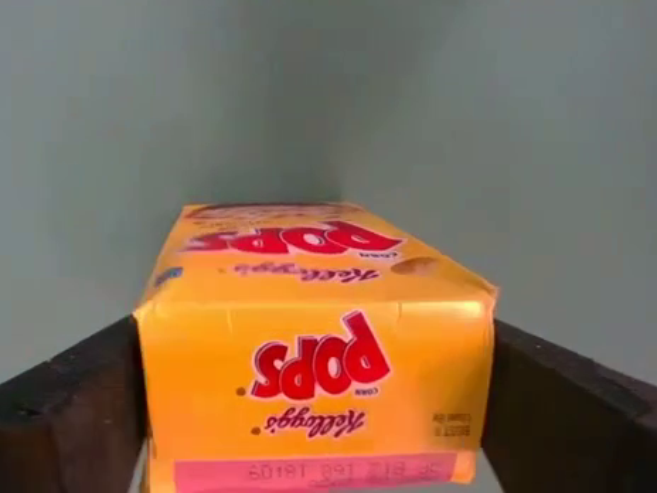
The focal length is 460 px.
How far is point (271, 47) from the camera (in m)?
0.19
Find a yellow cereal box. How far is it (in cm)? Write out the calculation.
Location: (315, 323)
Edge pixels: (142, 349), (492, 344)
Size in the image = √((492 - 142)² + (349 - 344)²) = 350 px
Actual size ≈ 6.4 cm
Distance = focal length · actual size / size in the image = 460 · 6.4 / 350 = 8.4 cm
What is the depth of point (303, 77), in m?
0.20
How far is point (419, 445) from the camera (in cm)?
8.5
